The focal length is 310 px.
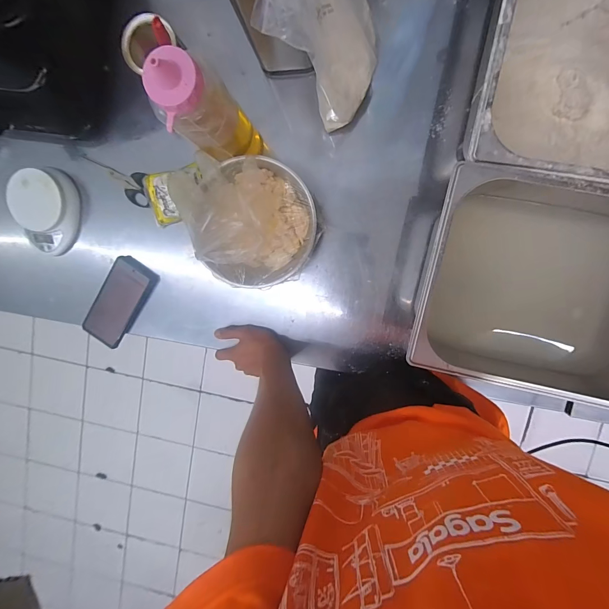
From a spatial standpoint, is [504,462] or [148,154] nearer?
[504,462]

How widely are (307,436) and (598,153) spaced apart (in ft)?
1.903

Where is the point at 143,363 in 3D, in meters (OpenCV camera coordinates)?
(-0.778, 0.276, 1.560)

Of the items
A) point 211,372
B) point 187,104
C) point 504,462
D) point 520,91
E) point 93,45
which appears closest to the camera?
point 504,462

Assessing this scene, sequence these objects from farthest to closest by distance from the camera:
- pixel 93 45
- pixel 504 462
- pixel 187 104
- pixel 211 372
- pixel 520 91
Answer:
pixel 211 372 → pixel 93 45 → pixel 520 91 → pixel 187 104 → pixel 504 462

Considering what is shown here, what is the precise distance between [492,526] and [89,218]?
71.4cm

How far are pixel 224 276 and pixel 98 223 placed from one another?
29.5 centimetres

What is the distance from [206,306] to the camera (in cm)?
59.6

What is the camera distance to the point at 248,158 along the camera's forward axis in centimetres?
44.7

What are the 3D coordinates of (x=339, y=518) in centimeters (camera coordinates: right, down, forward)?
(3.0, 18.2, 27.6)

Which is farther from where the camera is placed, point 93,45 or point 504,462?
point 93,45

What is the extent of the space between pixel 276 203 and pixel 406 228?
29.5 cm

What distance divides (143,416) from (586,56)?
1954 millimetres

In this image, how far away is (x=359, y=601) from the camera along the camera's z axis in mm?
204

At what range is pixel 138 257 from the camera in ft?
1.925

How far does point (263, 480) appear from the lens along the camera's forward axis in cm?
29.4

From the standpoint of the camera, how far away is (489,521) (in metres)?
0.212

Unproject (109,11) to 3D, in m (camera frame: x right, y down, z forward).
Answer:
(-0.313, -0.473, 0.490)

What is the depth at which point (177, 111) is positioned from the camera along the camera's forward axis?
0.329 metres

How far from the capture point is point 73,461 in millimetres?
1690

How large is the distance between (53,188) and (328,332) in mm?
543

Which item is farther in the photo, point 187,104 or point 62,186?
point 62,186

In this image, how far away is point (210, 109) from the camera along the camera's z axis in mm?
347
